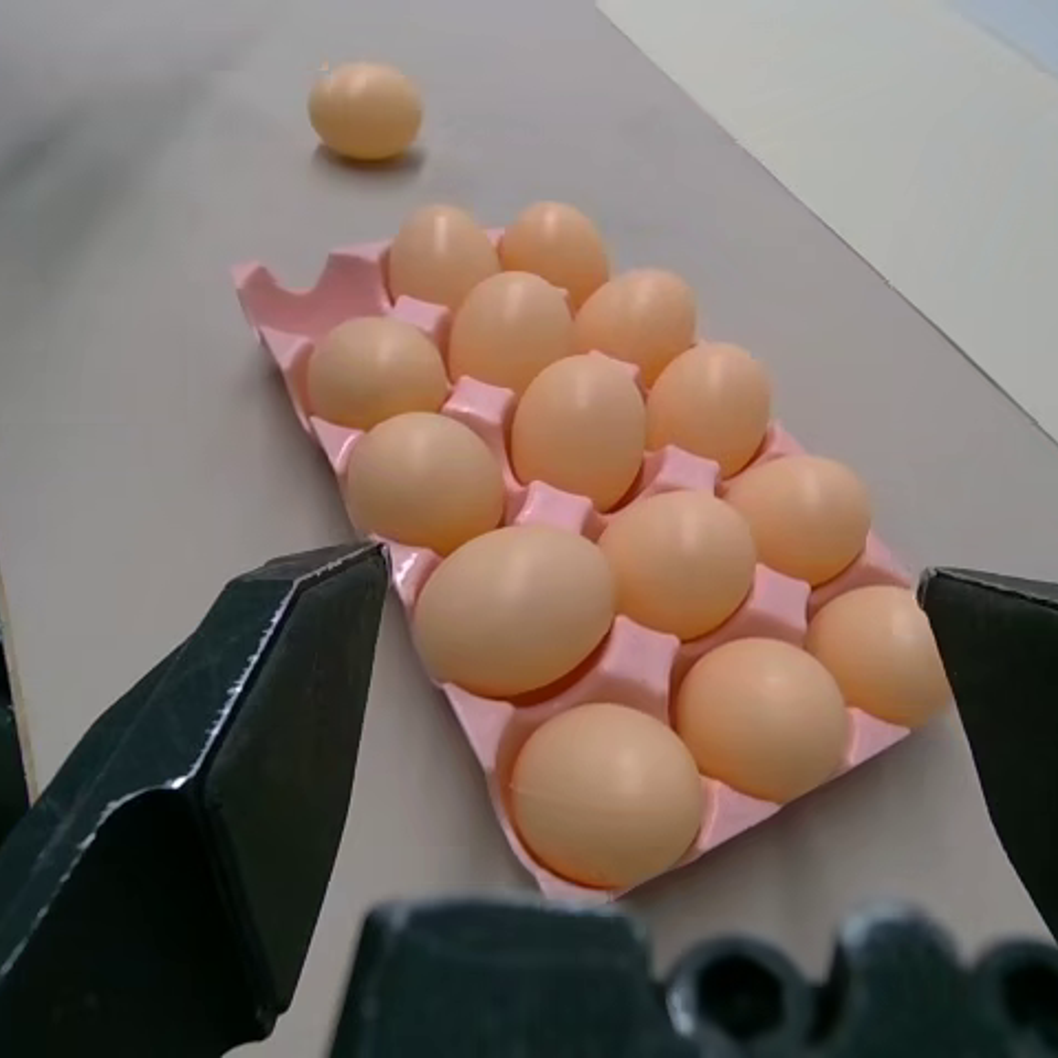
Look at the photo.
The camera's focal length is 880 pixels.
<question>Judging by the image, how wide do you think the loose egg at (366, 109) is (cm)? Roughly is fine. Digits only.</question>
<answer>5</answer>
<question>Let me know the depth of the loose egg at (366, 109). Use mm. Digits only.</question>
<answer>371</answer>
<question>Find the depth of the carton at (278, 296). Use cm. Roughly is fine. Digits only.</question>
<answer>29</answer>
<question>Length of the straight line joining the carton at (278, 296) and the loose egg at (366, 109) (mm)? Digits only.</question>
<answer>134</answer>
